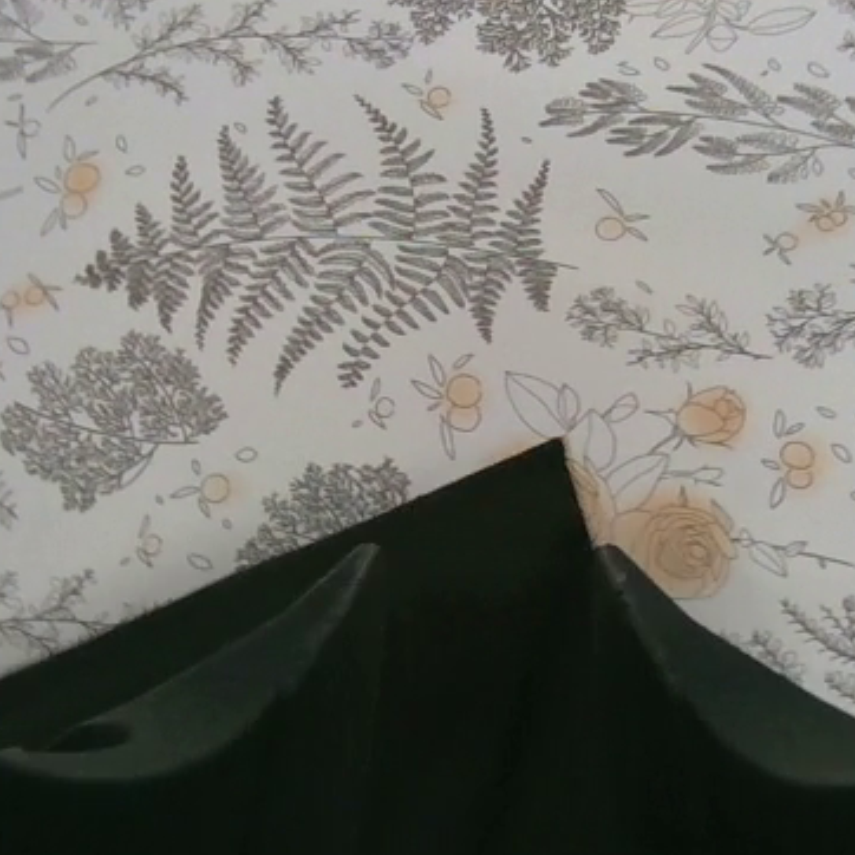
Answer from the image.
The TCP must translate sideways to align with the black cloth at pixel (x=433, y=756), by 15 millimetres left.
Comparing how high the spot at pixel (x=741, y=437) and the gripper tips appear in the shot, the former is higher.
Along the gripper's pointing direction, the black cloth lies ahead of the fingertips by 15 millimetres.
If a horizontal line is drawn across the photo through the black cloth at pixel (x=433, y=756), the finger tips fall above it.
